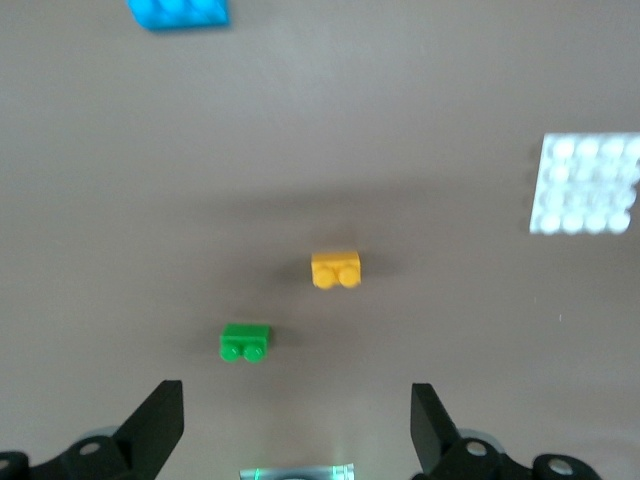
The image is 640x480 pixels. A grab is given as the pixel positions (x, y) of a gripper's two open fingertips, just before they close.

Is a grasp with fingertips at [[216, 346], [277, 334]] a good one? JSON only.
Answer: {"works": true}

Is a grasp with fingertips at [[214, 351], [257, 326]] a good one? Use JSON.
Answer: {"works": false, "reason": "slips"}

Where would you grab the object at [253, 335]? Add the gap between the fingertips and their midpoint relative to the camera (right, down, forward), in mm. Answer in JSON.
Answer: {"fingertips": [[218, 332], [272, 346]], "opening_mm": 79, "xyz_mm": [-111, 136, 552]}

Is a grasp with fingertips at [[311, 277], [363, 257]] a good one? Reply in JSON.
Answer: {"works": true}

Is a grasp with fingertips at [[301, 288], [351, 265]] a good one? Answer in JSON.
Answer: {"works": false, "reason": "finger_hits_object"}

